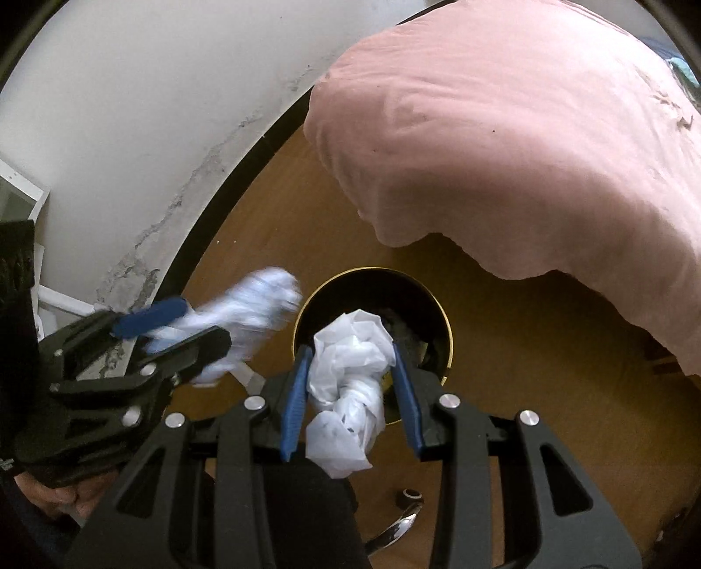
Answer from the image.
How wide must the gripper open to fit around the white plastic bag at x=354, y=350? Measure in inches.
1.1 in
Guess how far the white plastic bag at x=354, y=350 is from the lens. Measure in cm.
9.9 cm
